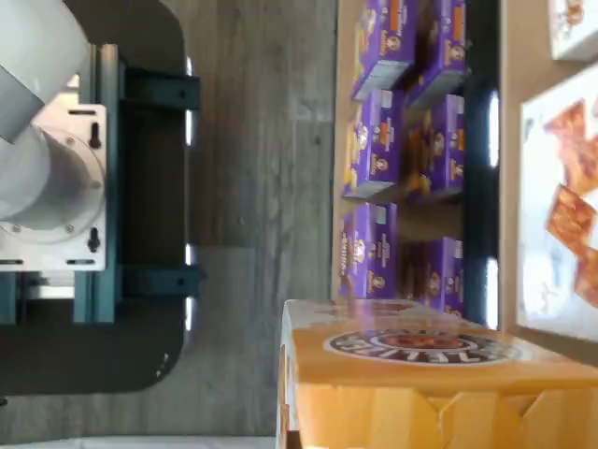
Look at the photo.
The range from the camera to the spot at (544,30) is 14.9 inches.
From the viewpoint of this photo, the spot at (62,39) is 14.5 inches away.
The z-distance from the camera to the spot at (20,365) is 27.0 inches.
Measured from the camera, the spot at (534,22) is 14.9 inches away.
